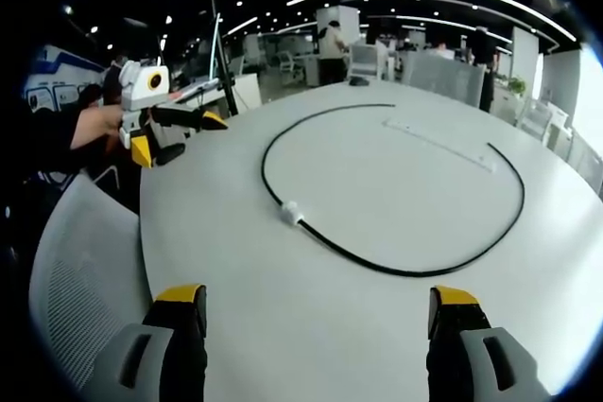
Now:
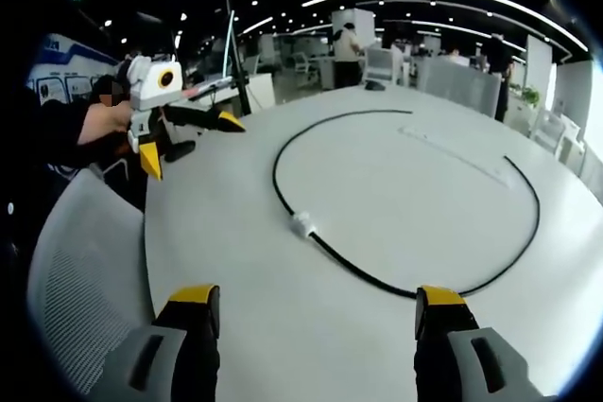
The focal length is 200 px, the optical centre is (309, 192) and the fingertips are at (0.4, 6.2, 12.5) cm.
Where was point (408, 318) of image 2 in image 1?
[408, 304]
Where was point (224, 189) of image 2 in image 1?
[215, 186]
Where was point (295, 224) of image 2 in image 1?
[284, 214]
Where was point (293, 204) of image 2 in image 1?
[282, 195]
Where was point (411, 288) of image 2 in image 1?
[401, 267]
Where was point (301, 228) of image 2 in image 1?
[289, 217]
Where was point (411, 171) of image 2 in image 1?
[395, 161]
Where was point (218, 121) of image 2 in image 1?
[203, 119]
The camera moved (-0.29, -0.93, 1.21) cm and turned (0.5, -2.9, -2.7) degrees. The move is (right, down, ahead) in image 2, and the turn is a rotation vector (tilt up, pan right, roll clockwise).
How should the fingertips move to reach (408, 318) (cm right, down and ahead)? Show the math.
In image 1: (408, 304)
Lens distortion: too large to triangulate
Depth by eye ≈ 14.3 cm
Right of the camera ≈ 9.3 cm
Down from the camera ≈ 11.8 cm
Offset = (right, down, depth) - fingertips = (9.3, 11.8, 14.3) - (0.4, 6.2, 12.5) = (8.9, 5.6, 1.8) cm
Between the fingers? no
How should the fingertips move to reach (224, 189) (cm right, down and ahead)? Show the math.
In image 1: (215, 186)
Lens distortion: small
Without the rotation = (215, 186) rotated by (-0.5, 2.9, 2.7) degrees = (227, 184)
Disparity in y = 184 - 189 = -5 px, too small to triangulate
Depth by eye ≈ 32.3 cm
Right of the camera ≈ -14.6 cm
Down from the camera ≈ -0.5 cm
Offset = (right, down, depth) - fingertips = (-14.6, -0.5, 32.3) - (0.4, 6.2, 12.5) = (-15.0, -6.7, 19.8) cm
Between the fingers? no
